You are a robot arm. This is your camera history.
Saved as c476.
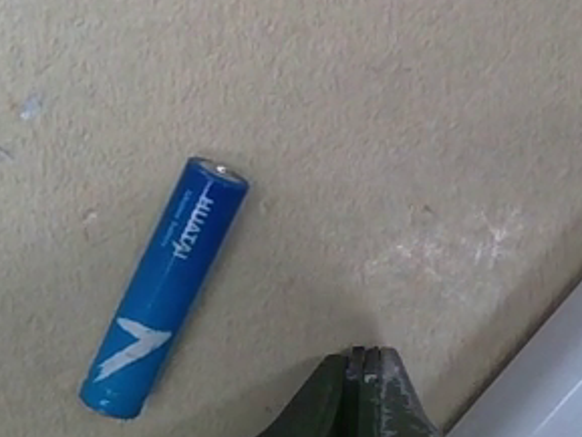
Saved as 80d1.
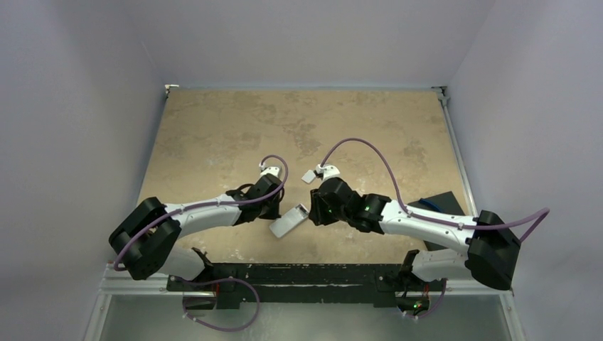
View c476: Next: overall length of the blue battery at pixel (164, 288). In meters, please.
Along its longest axis, the blue battery at pixel (164, 288) measures 0.043 m.
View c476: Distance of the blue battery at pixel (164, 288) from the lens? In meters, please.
The camera's distance to the blue battery at pixel (164, 288) comes out to 0.130 m.
